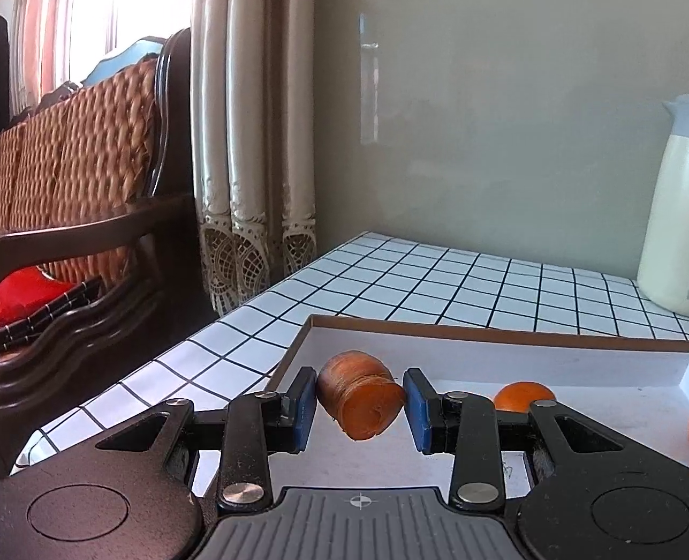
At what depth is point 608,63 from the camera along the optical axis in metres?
0.402

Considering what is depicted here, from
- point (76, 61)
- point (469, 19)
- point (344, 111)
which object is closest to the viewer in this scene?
point (469, 19)

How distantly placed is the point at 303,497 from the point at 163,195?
688mm

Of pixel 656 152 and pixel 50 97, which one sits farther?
pixel 50 97

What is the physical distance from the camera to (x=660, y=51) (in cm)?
35.3

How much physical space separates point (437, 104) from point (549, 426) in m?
0.559

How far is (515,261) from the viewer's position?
53.3cm

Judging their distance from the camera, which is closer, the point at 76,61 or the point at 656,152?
the point at 656,152

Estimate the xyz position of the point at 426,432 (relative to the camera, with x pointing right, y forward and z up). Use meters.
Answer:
(0.021, 0.099, -0.040)

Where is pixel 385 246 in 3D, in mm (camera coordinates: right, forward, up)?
(59, 586, 49)

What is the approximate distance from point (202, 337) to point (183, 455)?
0.924 feet

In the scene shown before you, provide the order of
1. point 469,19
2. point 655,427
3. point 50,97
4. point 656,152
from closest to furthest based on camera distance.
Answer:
point 655,427 → point 656,152 → point 469,19 → point 50,97

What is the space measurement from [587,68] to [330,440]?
1.812ft

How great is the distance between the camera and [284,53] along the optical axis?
537mm

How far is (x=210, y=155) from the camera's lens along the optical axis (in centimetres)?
57.6

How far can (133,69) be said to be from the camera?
0.653m

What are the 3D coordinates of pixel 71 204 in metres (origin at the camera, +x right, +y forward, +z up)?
(-0.655, 0.785, 0.178)

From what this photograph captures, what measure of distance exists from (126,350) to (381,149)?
54.0 cm

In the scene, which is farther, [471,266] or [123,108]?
[123,108]

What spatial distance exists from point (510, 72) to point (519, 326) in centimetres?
36.5

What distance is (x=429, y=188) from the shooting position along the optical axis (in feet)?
1.952

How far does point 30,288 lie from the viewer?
69.4cm

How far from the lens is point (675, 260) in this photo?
0.353 meters
